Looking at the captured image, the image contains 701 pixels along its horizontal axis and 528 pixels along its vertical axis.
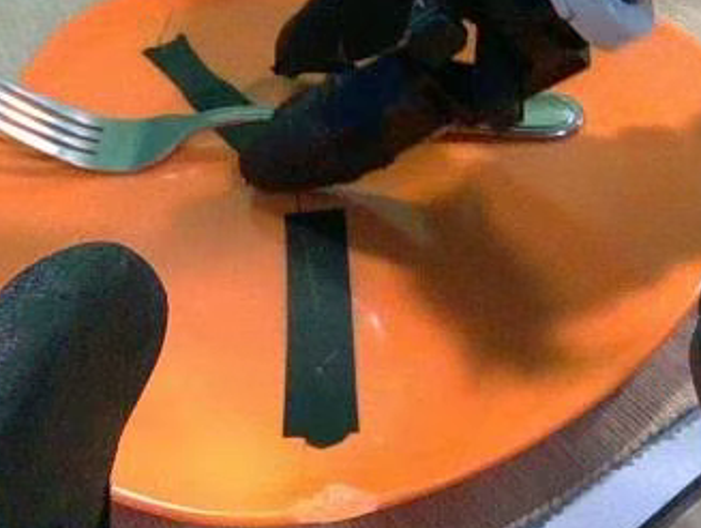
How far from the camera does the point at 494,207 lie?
24.3 cm

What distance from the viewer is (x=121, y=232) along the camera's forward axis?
248 mm

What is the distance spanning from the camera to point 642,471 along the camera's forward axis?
0.20m

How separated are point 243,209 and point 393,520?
10.1 cm

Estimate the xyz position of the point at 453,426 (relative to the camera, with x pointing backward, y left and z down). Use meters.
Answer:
(-0.195, -0.023, 0.036)

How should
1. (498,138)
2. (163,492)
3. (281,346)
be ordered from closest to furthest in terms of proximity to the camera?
(163,492) < (281,346) < (498,138)

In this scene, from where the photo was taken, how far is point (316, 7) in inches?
9.92

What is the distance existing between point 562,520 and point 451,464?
0.03m

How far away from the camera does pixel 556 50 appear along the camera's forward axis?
8.00 inches

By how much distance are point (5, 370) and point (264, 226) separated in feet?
0.58

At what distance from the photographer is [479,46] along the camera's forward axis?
209mm

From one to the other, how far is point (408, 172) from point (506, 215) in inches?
1.31

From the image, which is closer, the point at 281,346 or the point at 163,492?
the point at 163,492

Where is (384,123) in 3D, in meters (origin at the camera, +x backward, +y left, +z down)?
(-0.221, -0.009, -0.036)

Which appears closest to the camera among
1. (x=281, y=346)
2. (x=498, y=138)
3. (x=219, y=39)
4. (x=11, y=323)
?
(x=11, y=323)

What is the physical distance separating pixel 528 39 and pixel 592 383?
0.263 ft

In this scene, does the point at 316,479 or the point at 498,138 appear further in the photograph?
the point at 498,138

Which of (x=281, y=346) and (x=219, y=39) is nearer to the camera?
(x=281, y=346)

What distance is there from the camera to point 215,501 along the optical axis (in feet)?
0.59

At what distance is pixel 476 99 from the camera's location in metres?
0.21

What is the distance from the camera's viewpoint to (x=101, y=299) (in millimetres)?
85

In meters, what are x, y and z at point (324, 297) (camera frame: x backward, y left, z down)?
(-0.225, 0.007, 0.008)
